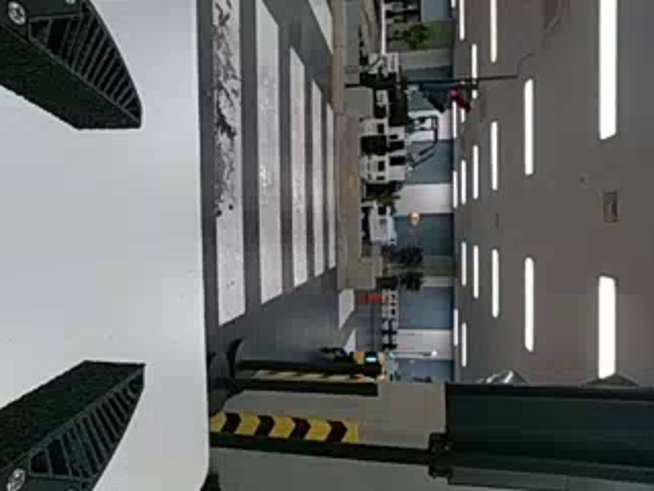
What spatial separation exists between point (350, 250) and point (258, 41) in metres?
4.31

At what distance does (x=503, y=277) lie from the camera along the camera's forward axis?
7.73 metres

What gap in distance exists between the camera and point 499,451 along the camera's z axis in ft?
4.67

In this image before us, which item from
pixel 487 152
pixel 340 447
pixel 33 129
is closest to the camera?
pixel 33 129

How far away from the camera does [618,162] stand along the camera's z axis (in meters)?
3.62

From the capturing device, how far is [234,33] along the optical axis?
8.926 feet

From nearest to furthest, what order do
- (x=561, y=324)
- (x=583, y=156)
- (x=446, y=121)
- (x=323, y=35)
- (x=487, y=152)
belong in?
(x=583, y=156) → (x=561, y=324) → (x=323, y=35) → (x=487, y=152) → (x=446, y=121)

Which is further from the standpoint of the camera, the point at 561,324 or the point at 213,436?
the point at 561,324

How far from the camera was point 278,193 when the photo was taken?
12.068ft

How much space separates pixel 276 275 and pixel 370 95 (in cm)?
402.2

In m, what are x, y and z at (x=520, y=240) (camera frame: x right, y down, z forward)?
(2.831, -0.076, 6.645)

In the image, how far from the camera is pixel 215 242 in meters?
2.44

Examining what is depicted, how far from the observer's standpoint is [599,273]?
3.97 m

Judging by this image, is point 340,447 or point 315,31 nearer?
point 340,447

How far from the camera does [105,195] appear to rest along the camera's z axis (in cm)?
43.7

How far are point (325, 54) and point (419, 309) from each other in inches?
293.18

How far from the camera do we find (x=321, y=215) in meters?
5.48

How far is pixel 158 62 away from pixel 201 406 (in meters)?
0.47

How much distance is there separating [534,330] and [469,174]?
18.123ft

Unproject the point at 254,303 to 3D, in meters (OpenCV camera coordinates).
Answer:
(-0.506, 0.404, 3.066)

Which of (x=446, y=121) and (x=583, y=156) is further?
(x=446, y=121)

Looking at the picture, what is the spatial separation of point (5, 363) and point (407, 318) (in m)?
11.61

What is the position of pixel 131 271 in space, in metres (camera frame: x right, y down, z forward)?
(-0.215, 0.028, 0.479)
